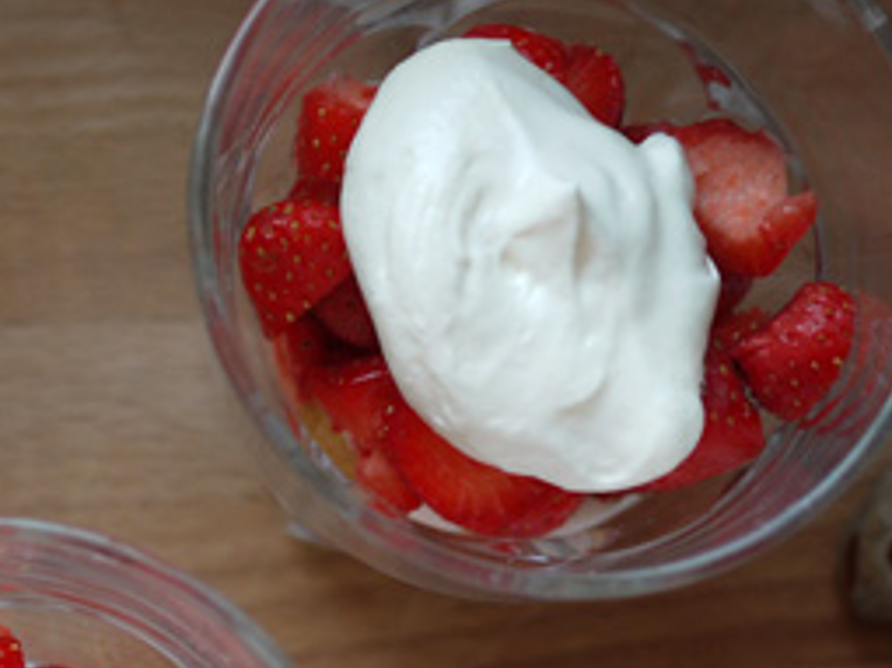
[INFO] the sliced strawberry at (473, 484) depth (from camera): 38.4 cm
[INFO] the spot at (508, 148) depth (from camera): 36.4 cm
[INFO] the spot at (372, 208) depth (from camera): 36.9 cm
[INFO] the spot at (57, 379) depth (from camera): 42.4 cm
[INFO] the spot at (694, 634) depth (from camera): 42.8 cm
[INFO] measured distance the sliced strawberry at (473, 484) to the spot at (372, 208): 4.1 cm
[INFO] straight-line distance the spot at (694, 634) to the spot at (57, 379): 10.4 cm
